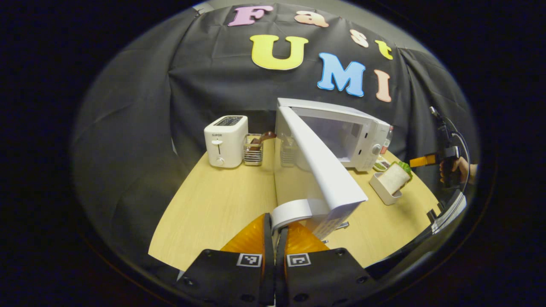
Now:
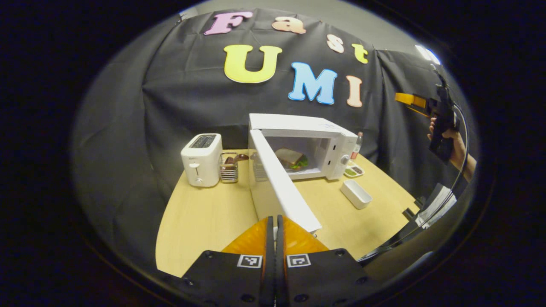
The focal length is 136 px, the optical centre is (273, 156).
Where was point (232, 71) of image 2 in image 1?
[260, 58]
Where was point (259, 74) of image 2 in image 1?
[287, 62]
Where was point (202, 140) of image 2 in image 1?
[228, 120]
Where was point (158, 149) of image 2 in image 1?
[182, 132]
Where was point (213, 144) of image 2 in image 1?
[239, 123]
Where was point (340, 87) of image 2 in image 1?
[369, 80]
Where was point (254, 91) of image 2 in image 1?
[282, 78]
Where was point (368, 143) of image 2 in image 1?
[397, 140]
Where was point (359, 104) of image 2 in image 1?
[388, 99]
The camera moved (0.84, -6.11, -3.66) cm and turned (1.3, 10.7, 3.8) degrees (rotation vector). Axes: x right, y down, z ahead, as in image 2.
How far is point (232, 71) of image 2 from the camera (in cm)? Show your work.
Match in image 1: (260, 58)
Lens distortion: too large to triangulate
Depth by eye ≈ 58.9 cm
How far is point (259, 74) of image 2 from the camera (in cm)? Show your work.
Match in image 1: (287, 62)
Lens distortion: too large to triangulate
Depth by eye ≈ 64.6 cm
